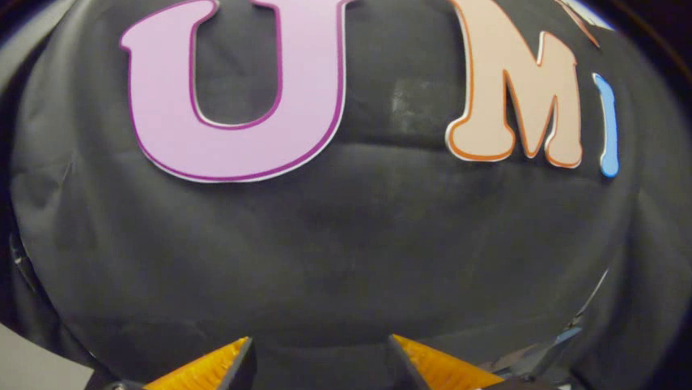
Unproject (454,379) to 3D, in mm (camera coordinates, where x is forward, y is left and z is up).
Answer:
(78, -49, -84)

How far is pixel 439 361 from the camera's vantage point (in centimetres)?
9.6

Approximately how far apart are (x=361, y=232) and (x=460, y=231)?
0.14m

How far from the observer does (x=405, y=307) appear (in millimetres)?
380

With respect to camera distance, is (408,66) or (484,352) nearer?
(408,66)

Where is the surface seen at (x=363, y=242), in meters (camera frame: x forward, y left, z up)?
(0.337, -0.023, -0.069)

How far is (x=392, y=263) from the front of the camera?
352 millimetres

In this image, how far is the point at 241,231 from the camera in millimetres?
319

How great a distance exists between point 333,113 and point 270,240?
194 mm

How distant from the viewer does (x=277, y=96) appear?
0.26 meters

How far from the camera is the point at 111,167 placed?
0.27m

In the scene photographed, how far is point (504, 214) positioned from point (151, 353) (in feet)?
2.50

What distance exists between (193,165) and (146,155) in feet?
0.25

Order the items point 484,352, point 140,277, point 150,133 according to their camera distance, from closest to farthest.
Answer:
point 150,133 < point 140,277 < point 484,352

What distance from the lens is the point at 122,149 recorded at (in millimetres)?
265

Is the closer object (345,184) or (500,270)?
(345,184)

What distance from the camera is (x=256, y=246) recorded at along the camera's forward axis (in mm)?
326
